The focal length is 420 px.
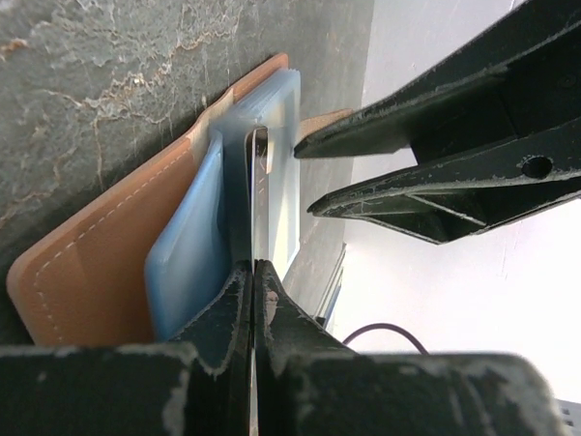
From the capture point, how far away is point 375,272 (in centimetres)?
68.3

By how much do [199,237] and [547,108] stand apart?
14.5 centimetres

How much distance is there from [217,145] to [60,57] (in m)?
0.06

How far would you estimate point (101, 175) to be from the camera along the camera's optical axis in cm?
8.9

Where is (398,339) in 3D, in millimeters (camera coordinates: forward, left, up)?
(701, -176, -200)

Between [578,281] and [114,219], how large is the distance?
0.68 metres

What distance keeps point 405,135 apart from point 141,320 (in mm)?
139

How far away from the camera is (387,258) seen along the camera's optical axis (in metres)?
0.67

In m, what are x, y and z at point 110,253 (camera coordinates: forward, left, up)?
(0.089, 0.040, -0.008)

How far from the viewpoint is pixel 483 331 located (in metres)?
0.66

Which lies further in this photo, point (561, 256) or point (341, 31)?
point (561, 256)

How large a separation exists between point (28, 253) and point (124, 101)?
4.0 centimetres

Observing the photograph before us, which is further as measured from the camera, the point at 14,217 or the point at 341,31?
the point at 341,31

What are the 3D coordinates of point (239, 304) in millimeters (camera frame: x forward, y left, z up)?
(102, 13, -21)

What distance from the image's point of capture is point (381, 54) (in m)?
0.58

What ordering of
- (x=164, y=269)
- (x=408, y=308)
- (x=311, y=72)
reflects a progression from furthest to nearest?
(x=408, y=308) → (x=311, y=72) → (x=164, y=269)

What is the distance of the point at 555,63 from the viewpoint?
16.5cm

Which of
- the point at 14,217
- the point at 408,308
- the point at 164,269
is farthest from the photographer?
the point at 408,308

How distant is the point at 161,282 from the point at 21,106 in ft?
0.14

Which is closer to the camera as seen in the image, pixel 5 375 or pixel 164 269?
pixel 5 375

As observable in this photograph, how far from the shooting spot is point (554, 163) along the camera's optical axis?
150mm

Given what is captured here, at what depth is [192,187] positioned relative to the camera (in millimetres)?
111

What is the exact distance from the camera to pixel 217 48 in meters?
0.13
